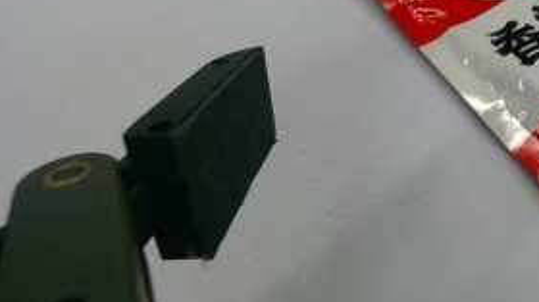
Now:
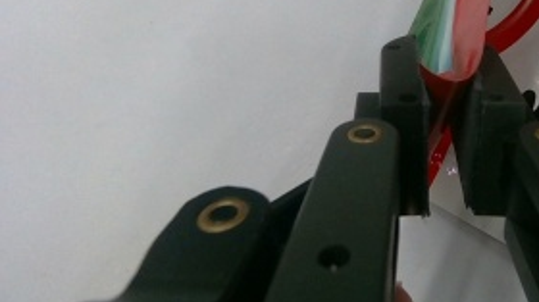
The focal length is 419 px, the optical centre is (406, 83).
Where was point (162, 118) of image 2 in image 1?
out of view
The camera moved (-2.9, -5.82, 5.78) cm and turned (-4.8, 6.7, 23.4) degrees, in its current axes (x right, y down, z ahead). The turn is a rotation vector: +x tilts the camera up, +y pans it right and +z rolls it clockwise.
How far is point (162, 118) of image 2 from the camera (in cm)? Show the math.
Same point in image 1: out of view, so can't triangulate
Depth ~ 15.2 cm
